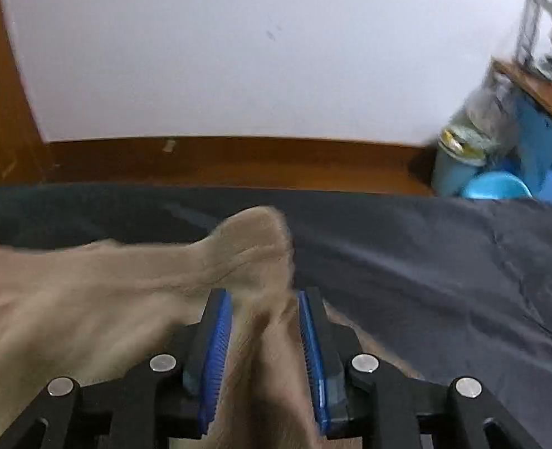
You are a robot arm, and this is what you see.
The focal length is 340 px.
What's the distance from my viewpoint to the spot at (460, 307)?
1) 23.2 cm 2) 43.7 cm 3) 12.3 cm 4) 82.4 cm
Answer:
1)
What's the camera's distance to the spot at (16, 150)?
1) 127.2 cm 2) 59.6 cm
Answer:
1)
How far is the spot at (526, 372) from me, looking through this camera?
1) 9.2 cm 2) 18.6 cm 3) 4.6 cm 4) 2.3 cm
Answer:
2)
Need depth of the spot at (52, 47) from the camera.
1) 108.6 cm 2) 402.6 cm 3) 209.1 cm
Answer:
1)
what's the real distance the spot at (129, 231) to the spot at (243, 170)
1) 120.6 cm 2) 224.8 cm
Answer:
1)
